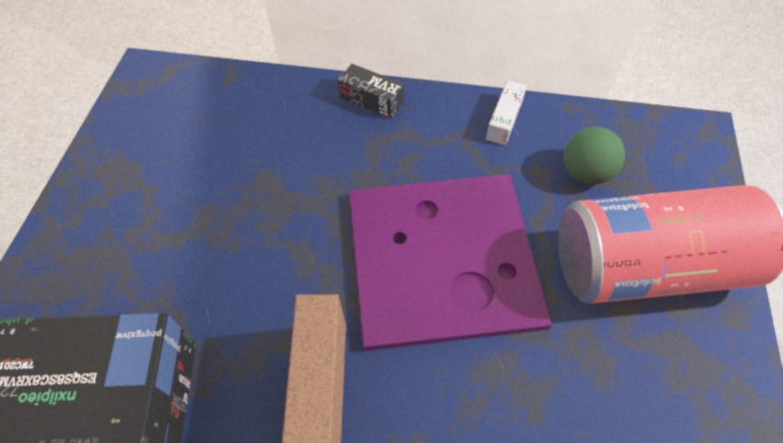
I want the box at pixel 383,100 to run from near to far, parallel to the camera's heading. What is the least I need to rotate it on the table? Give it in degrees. 59 degrees
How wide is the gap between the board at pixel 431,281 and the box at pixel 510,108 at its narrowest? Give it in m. 0.034 m
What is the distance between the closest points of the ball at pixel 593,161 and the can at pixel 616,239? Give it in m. 0.030 m
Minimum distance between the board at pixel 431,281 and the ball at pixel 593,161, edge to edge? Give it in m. 0.041 m
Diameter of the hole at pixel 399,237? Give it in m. 0.010 m
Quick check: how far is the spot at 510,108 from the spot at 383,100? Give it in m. 0.101 m
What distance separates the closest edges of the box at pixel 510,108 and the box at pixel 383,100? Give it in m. 0.077 m
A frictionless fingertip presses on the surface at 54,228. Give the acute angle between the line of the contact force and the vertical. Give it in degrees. 0 degrees
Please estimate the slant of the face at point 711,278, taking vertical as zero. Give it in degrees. 18 degrees
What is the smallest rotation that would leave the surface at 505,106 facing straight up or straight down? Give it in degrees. 0 degrees
